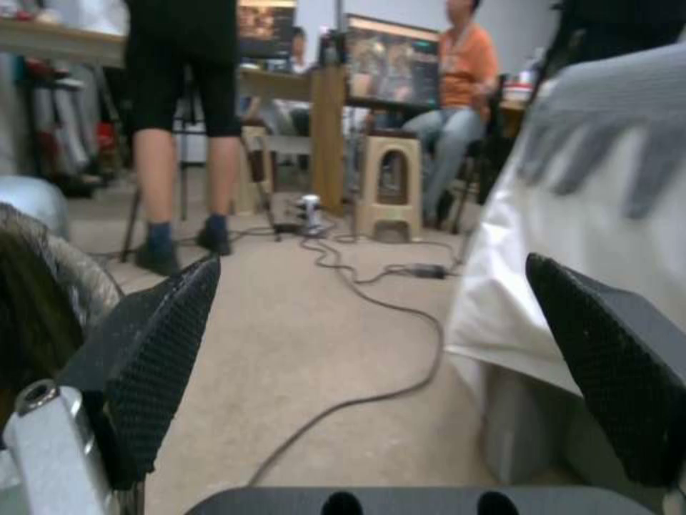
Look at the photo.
Q: The spot at pixel (99, 250) nearer to the lens than the spot at pixel (429, 370)?
(A) No (B) Yes
A: (A) No
Q: Straight-line distance, the spot at pixel (208, 84) to the spot at pixel (288, 277)?
(A) 0.6 metres (B) 1.0 metres
A: (A) 0.6 metres
Q: In this picture, how far from the camera is the spot at pixel (144, 246)?
(A) 0.8 metres (B) 0.3 metres (C) 0.5 metres (D) 1.2 metres
A: (D) 1.2 metres
Q: How far apart, point to point, are the spot at pixel (144, 246) and the spot at pixel (429, 370)?
(A) 1.0 metres (B) 0.5 metres
A: (A) 1.0 metres
Q: I want to know how far the spot at pixel (208, 84) is from the camera.
(A) 0.7 metres (B) 2.1 metres (C) 1.3 metres
A: (C) 1.3 metres
